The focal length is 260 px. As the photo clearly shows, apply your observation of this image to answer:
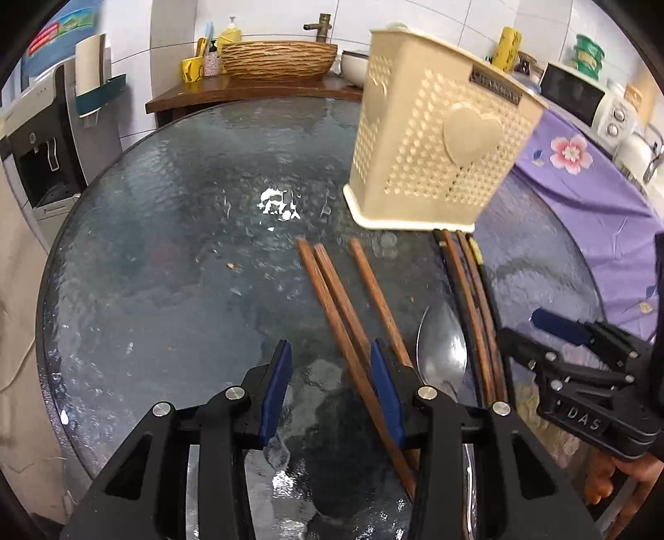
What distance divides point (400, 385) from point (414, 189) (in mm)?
152

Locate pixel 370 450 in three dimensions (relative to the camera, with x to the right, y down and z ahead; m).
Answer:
(0.020, 0.087, 0.108)

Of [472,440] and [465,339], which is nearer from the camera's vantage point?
[472,440]

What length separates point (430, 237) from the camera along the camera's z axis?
216 mm

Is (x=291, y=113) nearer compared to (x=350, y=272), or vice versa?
(x=350, y=272)

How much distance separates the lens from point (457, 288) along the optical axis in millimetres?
178

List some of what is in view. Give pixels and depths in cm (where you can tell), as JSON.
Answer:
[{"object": "round glass table", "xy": [166, 249]}, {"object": "cream perforated utensil holder", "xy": [439, 153], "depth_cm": 15.4}, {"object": "microwave", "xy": [581, 100]}, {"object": "water dispenser", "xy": [37, 158]}, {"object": "wicker basket", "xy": [277, 57]}, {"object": "steel spoon", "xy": [442, 353], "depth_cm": 13.4}]

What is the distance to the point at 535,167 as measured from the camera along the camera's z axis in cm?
53.7

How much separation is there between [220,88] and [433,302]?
30.39 inches

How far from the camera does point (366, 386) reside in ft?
0.419

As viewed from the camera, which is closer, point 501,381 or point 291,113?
point 501,381

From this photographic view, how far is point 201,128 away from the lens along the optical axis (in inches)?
12.41

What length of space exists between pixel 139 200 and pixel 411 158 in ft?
0.833

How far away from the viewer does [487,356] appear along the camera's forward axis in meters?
0.145

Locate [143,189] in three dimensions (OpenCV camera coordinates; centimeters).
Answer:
(-20.3, -9.7, 20.7)

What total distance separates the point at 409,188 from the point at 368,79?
9.2 centimetres

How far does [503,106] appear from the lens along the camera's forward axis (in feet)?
0.381

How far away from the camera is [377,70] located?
0.422 feet
